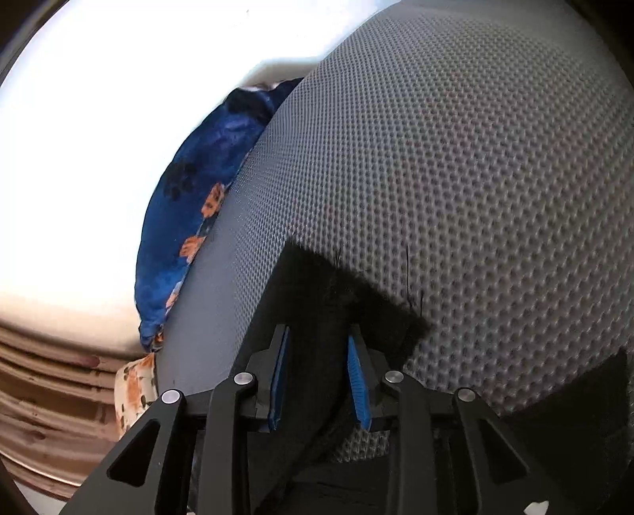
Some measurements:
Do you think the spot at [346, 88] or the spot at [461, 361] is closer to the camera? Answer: The spot at [461, 361].
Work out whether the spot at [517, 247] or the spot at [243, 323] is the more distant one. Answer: The spot at [243, 323].
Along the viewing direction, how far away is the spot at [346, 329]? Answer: About 12.1 centimetres.
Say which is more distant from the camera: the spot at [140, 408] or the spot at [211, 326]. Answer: The spot at [140, 408].
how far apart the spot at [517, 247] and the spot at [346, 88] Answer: About 18.6 centimetres.
